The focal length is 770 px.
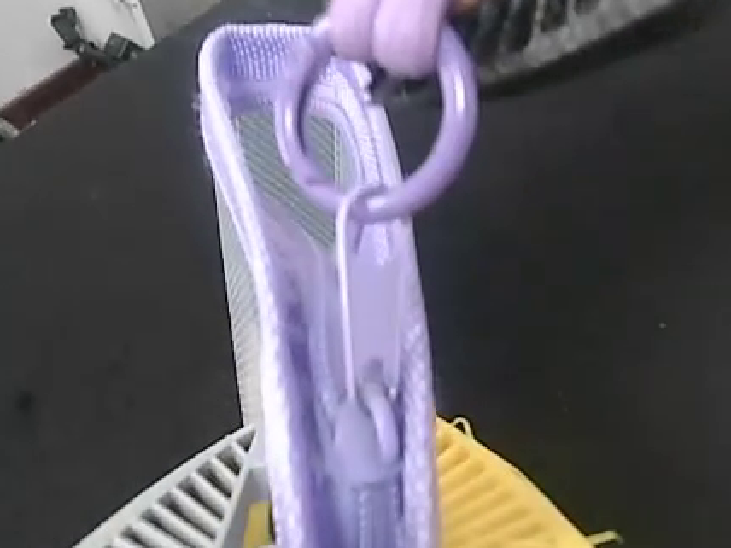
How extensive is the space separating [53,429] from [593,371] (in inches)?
8.81

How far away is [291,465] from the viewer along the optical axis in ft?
0.36

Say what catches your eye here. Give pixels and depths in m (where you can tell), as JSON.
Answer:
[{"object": "zip slider", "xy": [362, 434], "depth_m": 0.112}, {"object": "purple ring", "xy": [381, 127]}]

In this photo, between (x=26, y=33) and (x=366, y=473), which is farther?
(x=26, y=33)

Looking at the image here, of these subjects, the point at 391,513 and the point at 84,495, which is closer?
the point at 391,513

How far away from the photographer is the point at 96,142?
447 mm

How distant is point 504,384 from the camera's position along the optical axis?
32.3 centimetres

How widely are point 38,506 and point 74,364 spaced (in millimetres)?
66

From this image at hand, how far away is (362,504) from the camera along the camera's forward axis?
110 millimetres

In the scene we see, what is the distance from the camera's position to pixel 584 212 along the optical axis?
1.252ft

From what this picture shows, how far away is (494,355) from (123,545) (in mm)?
252

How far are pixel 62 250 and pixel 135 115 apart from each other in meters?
0.11

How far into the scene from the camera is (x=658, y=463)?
28.9 centimetres

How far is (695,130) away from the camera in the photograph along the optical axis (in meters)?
0.41

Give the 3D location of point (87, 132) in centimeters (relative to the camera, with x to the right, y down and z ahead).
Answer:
(-16.1, -8.2, 45.5)

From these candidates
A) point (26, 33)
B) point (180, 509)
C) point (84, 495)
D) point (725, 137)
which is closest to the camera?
point (180, 509)

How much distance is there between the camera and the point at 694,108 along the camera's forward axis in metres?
0.42

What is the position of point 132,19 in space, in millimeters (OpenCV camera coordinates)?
(-434, -473, 1467)
